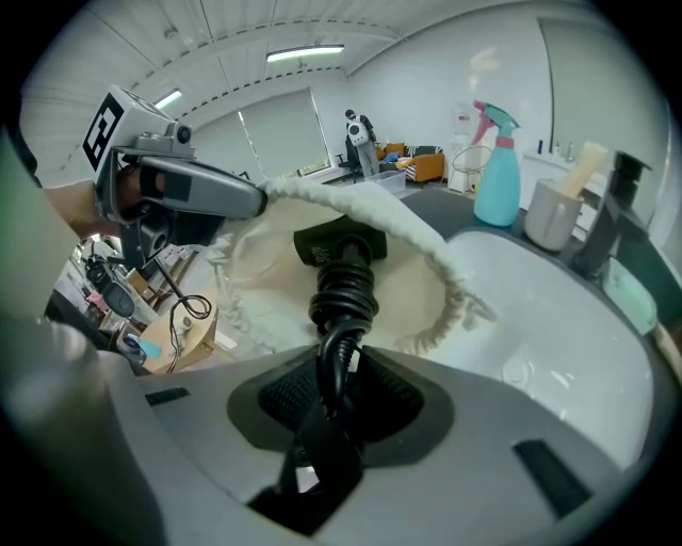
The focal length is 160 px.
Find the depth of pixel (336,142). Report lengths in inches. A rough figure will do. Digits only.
135

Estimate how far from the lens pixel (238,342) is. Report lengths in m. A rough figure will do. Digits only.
1.06

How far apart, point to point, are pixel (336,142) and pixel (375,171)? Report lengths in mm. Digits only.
1637

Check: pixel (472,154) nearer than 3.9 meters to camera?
Yes.

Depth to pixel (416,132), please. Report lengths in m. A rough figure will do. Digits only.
2.26

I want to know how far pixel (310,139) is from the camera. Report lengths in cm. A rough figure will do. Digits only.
327

